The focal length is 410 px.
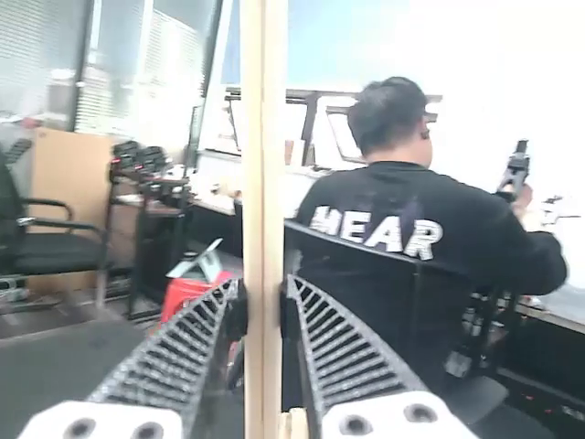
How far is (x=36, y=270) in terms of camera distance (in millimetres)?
1329

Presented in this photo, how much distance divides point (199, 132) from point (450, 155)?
1.245 meters

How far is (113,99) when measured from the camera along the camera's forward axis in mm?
2095

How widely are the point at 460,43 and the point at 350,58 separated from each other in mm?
478

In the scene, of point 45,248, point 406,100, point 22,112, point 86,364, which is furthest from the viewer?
point 22,112

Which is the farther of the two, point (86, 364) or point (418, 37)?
point (418, 37)

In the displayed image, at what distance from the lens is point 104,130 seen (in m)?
2.094

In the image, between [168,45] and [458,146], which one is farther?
[168,45]

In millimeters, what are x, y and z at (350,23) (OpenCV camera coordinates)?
(287, -861, 1889)

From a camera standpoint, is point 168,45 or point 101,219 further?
point 168,45

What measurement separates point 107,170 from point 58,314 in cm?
56.6

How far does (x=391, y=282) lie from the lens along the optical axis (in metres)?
0.653

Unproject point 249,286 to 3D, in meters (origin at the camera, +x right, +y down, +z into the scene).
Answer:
(-0.011, 0.022, 0.123)

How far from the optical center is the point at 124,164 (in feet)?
5.171

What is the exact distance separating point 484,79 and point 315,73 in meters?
0.765

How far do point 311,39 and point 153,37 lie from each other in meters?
0.834

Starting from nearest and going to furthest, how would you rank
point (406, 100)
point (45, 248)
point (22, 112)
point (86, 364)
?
point (86, 364) < point (406, 100) < point (45, 248) < point (22, 112)

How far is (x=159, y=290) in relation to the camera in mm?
1642

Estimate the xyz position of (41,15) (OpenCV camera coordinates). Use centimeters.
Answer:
(-108.6, -87.6, 183.2)

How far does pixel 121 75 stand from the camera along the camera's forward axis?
2.098 meters

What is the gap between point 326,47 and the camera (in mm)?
1965

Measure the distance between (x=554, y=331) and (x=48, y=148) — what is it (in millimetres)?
1702

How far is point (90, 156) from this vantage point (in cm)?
160.8
